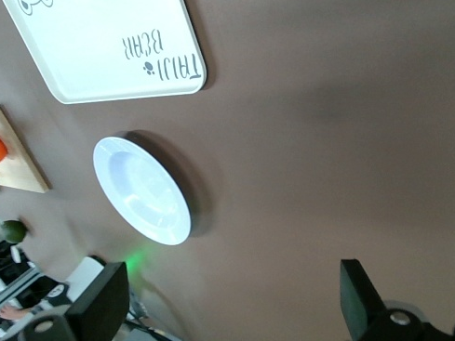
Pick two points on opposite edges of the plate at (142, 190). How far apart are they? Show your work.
Physical size ≈ 21.8 cm
Opposite edges: (100, 140), (184, 241)
Size in pixels = sqrt((184 - 100)^2 + (241 - 140)^2) = 131 px
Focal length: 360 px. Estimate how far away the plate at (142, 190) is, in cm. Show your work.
Distance = focal length * physical size / size in pixels = 360 * 21.8 / 131 = 59.9 cm
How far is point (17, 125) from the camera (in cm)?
84.2
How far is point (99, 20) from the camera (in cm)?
50.0
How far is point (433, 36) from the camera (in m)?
0.294
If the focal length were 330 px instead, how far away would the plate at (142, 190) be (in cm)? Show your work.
Distance = focal length * physical size / size in pixels = 330 * 21.8 / 131 = 54.9 cm
